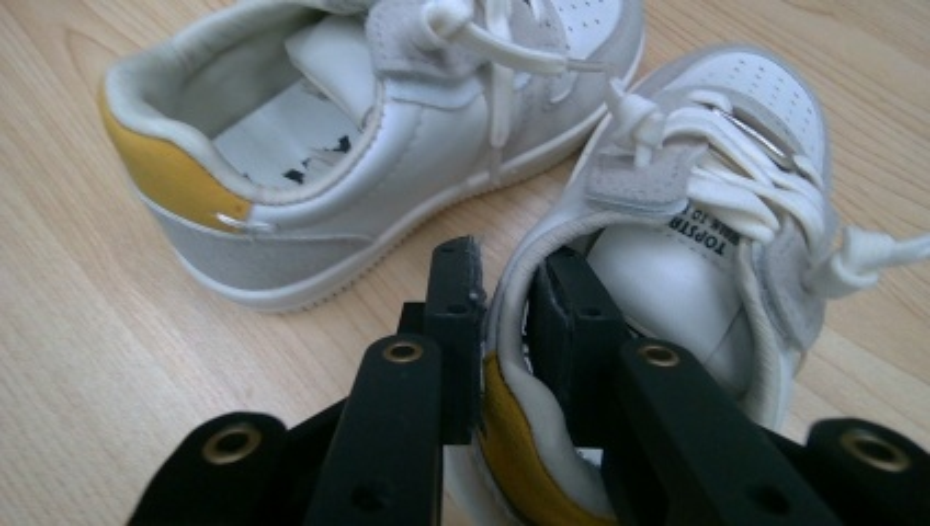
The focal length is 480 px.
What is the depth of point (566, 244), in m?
0.107
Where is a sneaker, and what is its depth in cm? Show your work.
Pixel: (692, 211)
Opposite edges: (546, 214), (777, 421)
Size in pixels = √((777 - 546)² + (421 - 214)²) = 310 px
Actual size ≈ 6.0 cm
Depth = focal length × actual size / size in pixels = 480 × 6.0 / 310 = 9.3 cm
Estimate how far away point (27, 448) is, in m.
0.132
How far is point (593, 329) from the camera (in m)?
0.076
